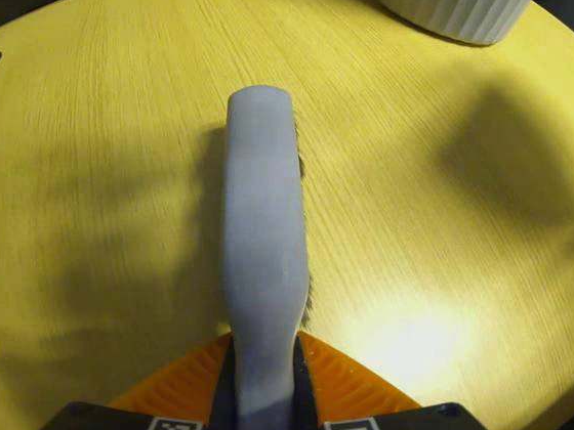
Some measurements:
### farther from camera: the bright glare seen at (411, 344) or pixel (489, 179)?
pixel (489, 179)

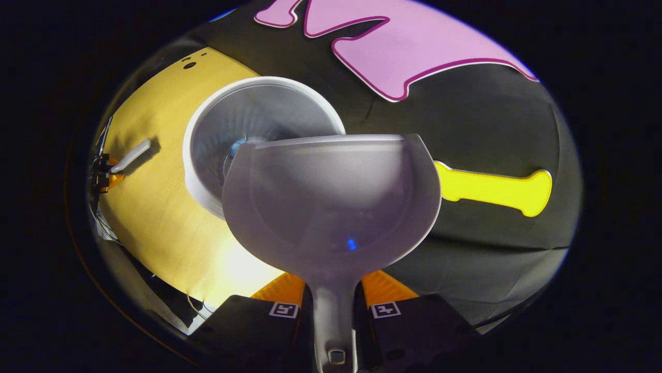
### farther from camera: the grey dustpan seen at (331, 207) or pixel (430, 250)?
pixel (430, 250)

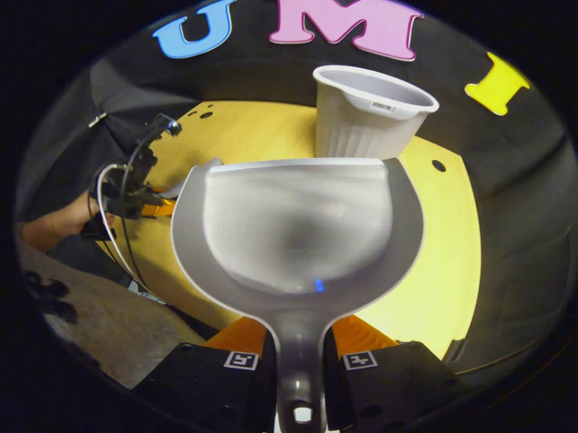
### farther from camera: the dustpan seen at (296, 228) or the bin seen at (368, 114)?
the bin

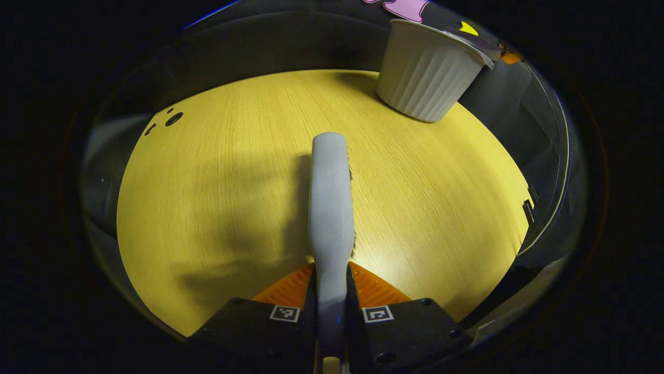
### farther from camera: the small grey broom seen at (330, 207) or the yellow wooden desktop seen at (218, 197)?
the yellow wooden desktop

